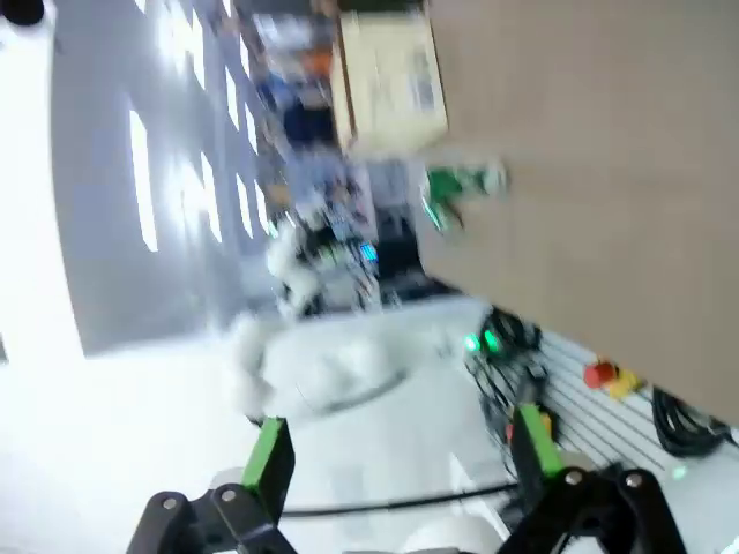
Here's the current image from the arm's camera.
Okay, pixel (580,326) versus the basket located at (393,81): which one's closer to the camera?
pixel (580,326)

Depth to pixel (201,234), please.
4.019 meters

Please report the distance between the lens and pixel (126,476).
1.354 meters

please estimate depth for pixel (641,165)
0.346 meters

